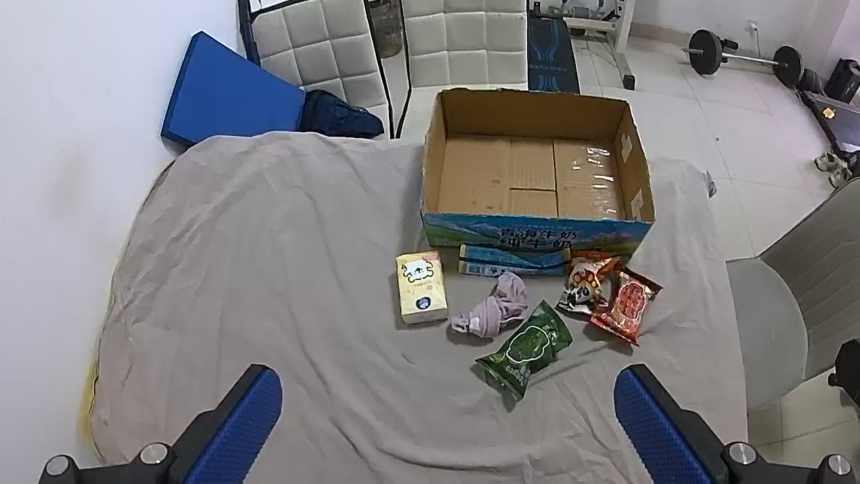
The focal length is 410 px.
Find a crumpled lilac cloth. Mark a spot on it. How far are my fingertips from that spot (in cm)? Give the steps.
Where the fingertips would meet: at (447, 352), depth ≈ 13.1 cm
Crumpled lilac cloth: at (494, 311), depth ≈ 51.8 cm
Ahead = object depth - fingertip depth = 51.8 - 13.1 = 38.7 cm
Right of the fingertips ≈ 6.0 cm
Down from the fingertips ≈ 4.8 cm
Distance = sqrt(ahead^2 + right^2 + down^2) = sqrt(38.7^2 + 6.0^2 + 4.8^2) = 39.5 cm
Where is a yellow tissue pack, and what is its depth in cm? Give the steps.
Location: (422, 288)
Edges: (416, 252), (425, 321)
Size in pixels = sqrt((425 - 416)^2 + (321 - 252)^2) = 70 px
True size ≈ 9.4 cm
Distance from the camera = focal length * true size / size in pixels = 410 * 9.4 / 70 = 55.1 cm
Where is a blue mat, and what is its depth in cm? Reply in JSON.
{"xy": [227, 91], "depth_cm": 81.2}
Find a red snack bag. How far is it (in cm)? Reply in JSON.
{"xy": [626, 305], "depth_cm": 51.4}
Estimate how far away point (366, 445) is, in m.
0.45
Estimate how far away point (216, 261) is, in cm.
58.9
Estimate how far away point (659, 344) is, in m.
0.49
